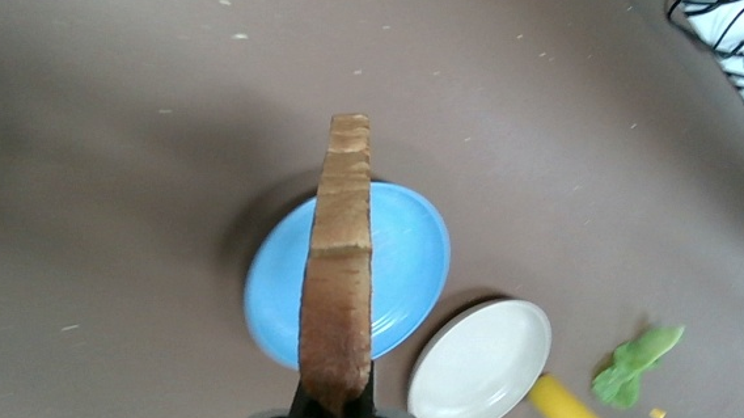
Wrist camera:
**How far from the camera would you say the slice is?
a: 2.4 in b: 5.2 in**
b: 5.2 in

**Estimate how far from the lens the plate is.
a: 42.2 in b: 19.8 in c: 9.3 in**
b: 19.8 in

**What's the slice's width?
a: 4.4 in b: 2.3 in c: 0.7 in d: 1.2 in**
c: 0.7 in

